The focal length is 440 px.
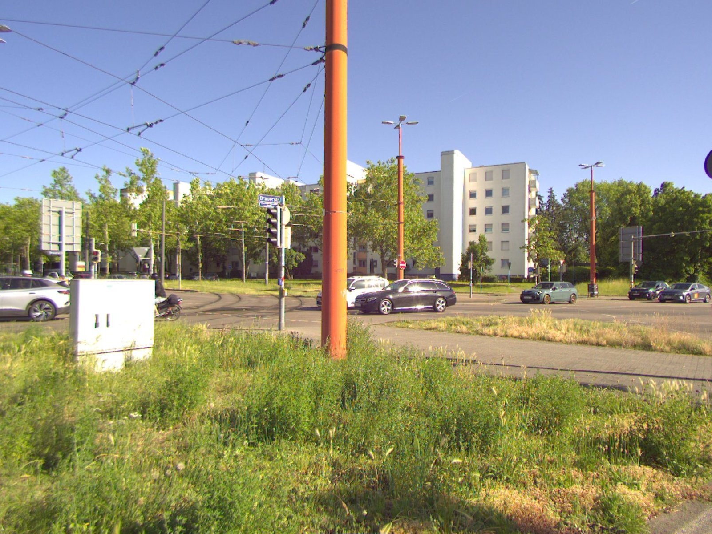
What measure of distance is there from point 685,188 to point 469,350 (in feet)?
213

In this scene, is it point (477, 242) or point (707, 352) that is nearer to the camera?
point (707, 352)

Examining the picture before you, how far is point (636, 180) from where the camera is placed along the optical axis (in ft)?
250

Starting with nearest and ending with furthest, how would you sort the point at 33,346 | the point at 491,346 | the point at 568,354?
the point at 33,346, the point at 568,354, the point at 491,346

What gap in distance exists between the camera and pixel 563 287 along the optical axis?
29.4 meters

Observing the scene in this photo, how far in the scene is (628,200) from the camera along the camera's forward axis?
7421 centimetres

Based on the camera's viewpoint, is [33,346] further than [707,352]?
No

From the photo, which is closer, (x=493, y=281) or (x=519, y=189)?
(x=493, y=281)

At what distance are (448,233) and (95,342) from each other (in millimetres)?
66902

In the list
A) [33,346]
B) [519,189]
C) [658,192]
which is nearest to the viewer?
[33,346]

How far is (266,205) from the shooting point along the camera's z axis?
1277 cm

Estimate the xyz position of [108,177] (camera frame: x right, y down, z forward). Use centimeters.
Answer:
(-2858, -994, 5088)

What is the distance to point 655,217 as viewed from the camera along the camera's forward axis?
58990mm

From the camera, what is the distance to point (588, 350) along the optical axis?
350 inches

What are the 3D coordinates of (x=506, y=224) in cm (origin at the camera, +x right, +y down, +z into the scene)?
(2427, -657, 7039)

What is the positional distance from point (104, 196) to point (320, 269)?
171 ft

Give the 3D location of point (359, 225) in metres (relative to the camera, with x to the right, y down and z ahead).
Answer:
(0.48, -4.68, 51.27)

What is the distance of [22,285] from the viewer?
626 inches

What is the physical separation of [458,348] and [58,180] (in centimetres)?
6096

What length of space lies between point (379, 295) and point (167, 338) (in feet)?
35.8

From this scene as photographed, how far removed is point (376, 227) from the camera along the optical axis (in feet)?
168

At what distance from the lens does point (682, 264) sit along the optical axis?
187 ft

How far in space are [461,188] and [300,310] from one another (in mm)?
59608
